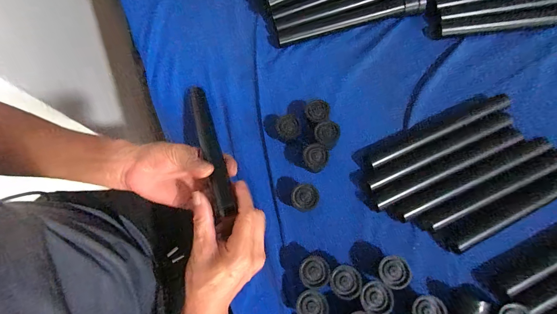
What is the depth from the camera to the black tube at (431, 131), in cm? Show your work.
Edge pixels: (368, 160), (506, 95)
True size across the line of sight: about 21.4 cm
Size in pixels = sqrt((506 - 368)^2 + (160 - 95)^2) = 153 px
Focal length: about 270 px
Distance from the camera = focal length * true size / size in pixels = 270 * 21.4 / 153 = 37.8 cm
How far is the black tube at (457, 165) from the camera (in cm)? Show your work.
Edge pixels: (376, 202), (516, 131)
True size across the line of sight: about 20.9 cm
Size in pixels = sqrt((516 - 376)^2 + (202 - 131)^2) = 157 px
Distance from the camera = focal length * true size / size in pixels = 270 * 20.9 / 157 = 35.9 cm
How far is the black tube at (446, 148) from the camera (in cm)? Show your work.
Edge pixels: (368, 182), (507, 115)
True size across the line of sight: about 21.1 cm
Size in pixels = sqrt((507 - 368)^2 + (182 - 115)^2) = 154 px
Distance from the camera = focal length * true size / size in pixels = 270 * 21.1 / 154 = 37.0 cm
